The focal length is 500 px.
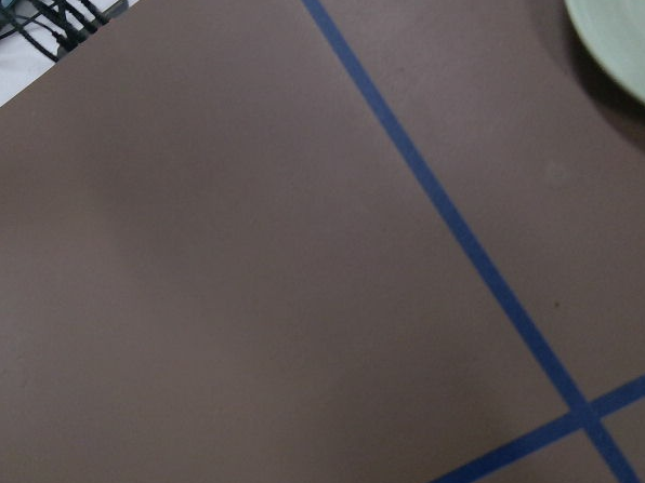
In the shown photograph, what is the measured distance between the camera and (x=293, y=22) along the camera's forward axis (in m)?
0.344

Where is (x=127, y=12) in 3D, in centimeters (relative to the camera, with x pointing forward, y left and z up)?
(38.6, 15.0, 17.6)

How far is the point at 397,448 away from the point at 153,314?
18.3 cm

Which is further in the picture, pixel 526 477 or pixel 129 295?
pixel 129 295

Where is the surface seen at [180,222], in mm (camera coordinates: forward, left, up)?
(348, 99, 13)

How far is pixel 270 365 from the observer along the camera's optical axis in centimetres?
31.6

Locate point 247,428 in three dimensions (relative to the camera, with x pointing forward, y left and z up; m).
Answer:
(0.315, 0.047, -0.118)

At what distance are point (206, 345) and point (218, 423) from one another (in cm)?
5.0

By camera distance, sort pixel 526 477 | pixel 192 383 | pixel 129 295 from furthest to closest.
pixel 129 295, pixel 192 383, pixel 526 477

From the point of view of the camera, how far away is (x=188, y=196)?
0.348m

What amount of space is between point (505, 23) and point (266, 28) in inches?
6.22

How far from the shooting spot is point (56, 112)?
0.391 meters

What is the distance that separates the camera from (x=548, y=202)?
11.12 inches

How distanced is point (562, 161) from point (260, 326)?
207 mm

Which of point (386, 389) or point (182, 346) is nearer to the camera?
point (386, 389)

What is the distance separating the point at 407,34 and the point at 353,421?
0.245 meters

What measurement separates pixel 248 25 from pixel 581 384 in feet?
1.022

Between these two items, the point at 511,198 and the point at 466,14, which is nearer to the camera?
the point at 511,198

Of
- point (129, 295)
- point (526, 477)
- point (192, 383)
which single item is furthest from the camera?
point (129, 295)

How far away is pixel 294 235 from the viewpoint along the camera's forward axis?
32.3 cm

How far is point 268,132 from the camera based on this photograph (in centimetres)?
33.8

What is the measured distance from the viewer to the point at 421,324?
11.54 inches

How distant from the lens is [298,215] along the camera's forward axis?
0.324 metres
